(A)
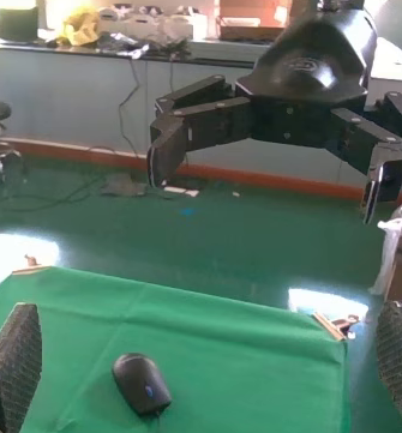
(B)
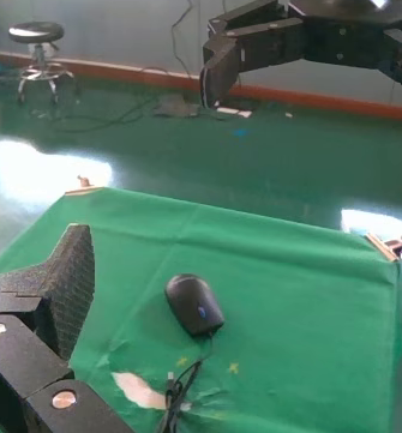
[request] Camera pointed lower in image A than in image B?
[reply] no
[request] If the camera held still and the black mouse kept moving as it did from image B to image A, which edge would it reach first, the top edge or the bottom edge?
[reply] the bottom edge
